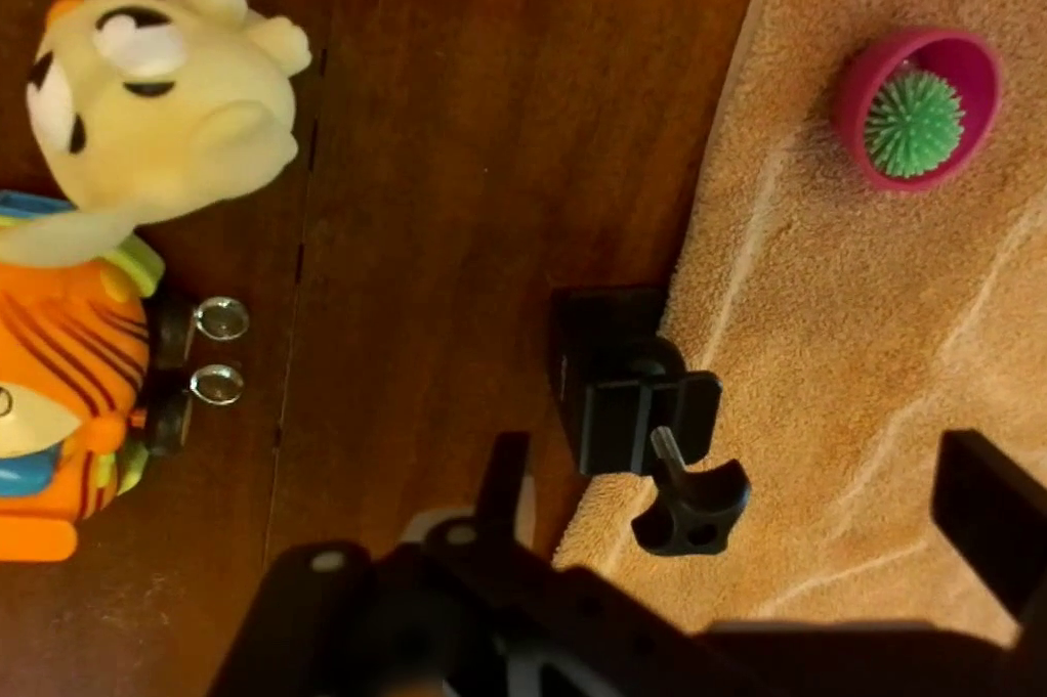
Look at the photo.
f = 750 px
distance from camera to the green spiky ball (cm)? Use a full sentence.
Answer: The camera sees the green spiky ball at a depth of 27.5 centimetres.
How far from the camera would you say the towel is (cm)? Use a full sentence.
Answer: Along the camera's viewing axis, the towel is 39.0 centimetres out.
Verify: width of the green spiky ball > 2 centimetres?
Answer: yes
Could you work out the distance between the green spiky ball @ (913, 123) and the towel @ (1013, 304) (cm)? Use a full sentence.
Answer: The Euclidean distance from the green spiky ball @ (913, 123) to the towel @ (1013, 304) measures 16.3 centimetres.
